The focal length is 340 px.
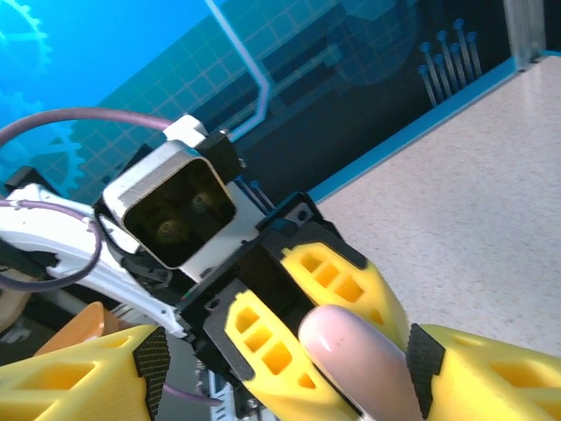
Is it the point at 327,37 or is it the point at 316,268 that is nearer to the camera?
the point at 316,268

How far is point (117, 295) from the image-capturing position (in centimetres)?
44.5

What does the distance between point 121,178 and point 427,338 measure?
122 millimetres

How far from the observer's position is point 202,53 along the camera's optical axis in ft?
1.99

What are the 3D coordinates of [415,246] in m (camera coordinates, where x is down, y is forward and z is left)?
(0.053, 0.548, -0.215)

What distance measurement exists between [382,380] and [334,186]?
0.69 meters

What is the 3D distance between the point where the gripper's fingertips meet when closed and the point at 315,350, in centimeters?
2.1

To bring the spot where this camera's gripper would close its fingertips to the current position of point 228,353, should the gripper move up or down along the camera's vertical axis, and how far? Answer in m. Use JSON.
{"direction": "down", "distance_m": 0.020}

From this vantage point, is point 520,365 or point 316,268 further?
point 316,268

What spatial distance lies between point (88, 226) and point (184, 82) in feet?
1.28

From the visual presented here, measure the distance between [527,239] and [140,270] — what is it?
1.591 feet

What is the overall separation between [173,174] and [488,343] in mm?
112

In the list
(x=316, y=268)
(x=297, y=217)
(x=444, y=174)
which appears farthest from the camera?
(x=444, y=174)

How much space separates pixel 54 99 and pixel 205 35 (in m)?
0.29

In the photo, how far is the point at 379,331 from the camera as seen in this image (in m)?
0.11

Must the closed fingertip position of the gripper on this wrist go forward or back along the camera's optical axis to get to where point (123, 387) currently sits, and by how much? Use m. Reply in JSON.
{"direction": "back", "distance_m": 0.023}

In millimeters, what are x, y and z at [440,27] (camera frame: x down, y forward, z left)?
(-369, 672, -314)

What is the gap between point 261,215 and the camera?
19.2 cm

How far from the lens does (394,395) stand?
3.91 inches

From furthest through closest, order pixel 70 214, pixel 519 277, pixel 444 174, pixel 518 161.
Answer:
pixel 444 174 → pixel 518 161 → pixel 519 277 → pixel 70 214

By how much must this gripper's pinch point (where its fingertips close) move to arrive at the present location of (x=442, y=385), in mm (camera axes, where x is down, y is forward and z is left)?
(3, -19, -33)

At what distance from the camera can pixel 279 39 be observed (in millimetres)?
622

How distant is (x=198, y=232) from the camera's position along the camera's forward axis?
0.495 ft

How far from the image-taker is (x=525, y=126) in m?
0.59

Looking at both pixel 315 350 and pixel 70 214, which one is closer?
pixel 315 350

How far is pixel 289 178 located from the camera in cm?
79.1

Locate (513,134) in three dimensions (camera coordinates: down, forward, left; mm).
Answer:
(-137, 588, -401)
